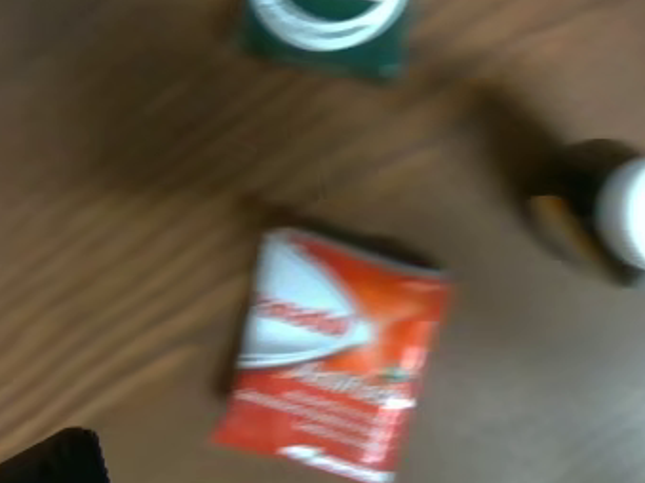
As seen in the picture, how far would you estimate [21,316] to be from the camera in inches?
11.48

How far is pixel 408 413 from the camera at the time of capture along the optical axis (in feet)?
0.861

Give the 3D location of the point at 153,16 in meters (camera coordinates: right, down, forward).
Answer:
(-0.073, -0.099, 0.278)

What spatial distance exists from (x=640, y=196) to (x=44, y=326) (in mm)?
254

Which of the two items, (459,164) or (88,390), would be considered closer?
(459,164)

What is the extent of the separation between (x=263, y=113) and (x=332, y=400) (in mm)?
125

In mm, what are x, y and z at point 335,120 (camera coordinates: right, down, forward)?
(6, -52, 266)

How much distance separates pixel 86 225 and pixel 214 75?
88 mm

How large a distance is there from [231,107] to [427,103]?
0.085 metres

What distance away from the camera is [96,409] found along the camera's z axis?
0.940 ft

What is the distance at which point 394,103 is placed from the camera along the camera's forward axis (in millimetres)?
261

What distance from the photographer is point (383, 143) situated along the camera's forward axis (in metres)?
0.262

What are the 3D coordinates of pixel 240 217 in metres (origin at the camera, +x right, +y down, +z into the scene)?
(-0.035, -0.010, 0.273)

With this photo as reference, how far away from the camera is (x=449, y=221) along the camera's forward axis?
258 millimetres

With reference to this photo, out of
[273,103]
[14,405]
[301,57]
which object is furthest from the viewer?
[14,405]

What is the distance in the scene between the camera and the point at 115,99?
282 mm

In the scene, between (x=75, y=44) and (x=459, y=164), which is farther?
(x=75, y=44)

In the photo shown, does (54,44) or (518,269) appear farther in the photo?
(54,44)

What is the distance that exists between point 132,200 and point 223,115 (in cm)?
5.6

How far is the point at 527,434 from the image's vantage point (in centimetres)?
25.4

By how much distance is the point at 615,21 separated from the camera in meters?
0.245

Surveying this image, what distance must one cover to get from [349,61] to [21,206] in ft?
0.533

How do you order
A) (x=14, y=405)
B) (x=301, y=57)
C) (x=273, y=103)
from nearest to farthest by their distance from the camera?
1. (x=301, y=57)
2. (x=273, y=103)
3. (x=14, y=405)
